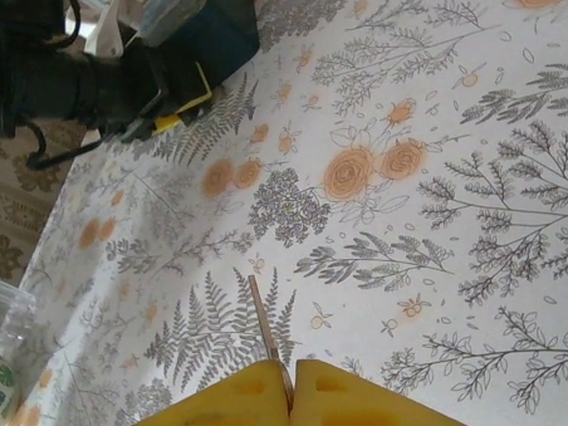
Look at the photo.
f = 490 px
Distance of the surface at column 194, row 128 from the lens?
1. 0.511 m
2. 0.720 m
1
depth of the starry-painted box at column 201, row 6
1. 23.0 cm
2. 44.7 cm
2
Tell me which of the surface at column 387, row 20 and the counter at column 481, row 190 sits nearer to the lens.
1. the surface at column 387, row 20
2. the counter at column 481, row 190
2
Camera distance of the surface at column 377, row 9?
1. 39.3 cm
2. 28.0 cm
1
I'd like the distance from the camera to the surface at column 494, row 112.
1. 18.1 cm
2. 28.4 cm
2
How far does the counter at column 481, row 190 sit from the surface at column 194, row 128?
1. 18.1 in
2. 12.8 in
2
